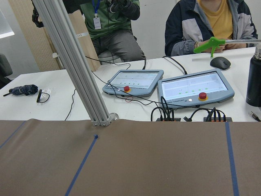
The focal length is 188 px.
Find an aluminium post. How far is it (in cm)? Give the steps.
Position in the image: (75, 69)
Edge pixels: (63, 65), (84, 55)
Size in the image = sqrt((84 - 63)^2 + (65 - 55)^2) = 23 px
True size ≈ 6.8 cm
Distance = focal length * true size / size in the image = 188 * 6.8 / 23 = 55.6 cm
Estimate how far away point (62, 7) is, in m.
0.460
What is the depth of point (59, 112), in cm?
101.9
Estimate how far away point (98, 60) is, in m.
1.316
